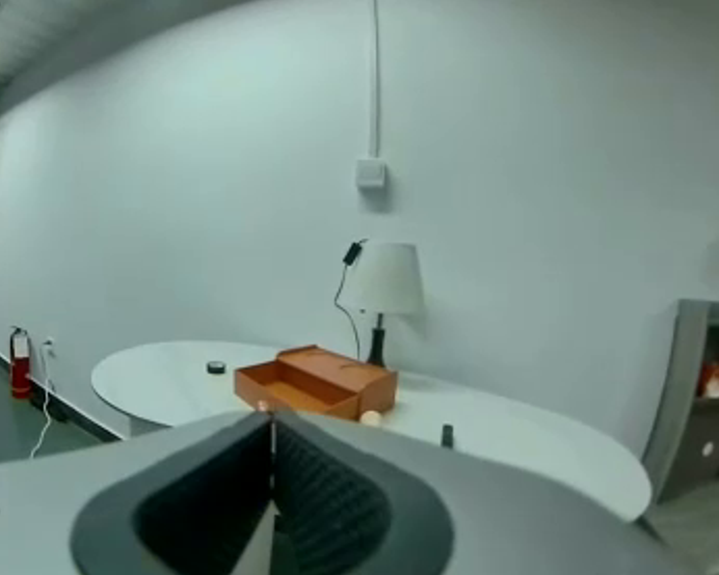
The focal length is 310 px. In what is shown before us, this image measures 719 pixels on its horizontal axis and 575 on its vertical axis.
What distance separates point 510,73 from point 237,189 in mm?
1001

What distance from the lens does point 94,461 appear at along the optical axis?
0.054 metres

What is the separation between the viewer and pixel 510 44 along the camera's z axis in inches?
33.66

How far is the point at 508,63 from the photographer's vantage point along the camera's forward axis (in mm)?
863

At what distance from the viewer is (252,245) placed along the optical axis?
103.3 cm

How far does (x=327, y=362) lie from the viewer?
737mm

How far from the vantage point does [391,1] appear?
0.898 meters

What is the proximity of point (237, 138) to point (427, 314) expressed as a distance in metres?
0.901

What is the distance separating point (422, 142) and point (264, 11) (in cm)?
88.6

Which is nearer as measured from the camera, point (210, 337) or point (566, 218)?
point (566, 218)

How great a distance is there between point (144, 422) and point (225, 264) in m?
0.694

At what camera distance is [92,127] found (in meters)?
1.158

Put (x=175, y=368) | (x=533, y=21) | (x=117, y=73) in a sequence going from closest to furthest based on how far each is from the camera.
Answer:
(x=175, y=368) → (x=533, y=21) → (x=117, y=73)

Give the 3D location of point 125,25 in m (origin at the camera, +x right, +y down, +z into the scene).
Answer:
(-1.248, -1.506, 1.095)

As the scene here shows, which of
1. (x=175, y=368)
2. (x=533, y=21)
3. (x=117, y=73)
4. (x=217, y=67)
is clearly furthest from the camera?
(x=117, y=73)

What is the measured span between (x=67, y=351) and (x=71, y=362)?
0.066 meters

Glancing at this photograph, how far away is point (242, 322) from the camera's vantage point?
1053 millimetres

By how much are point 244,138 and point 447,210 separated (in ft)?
2.473

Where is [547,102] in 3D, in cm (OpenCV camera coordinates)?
(61.1, -54.3, 85.5)

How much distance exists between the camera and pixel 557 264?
887mm

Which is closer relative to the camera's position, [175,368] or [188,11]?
[175,368]

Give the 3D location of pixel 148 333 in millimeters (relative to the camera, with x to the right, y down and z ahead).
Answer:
(-876, 216, 1132)
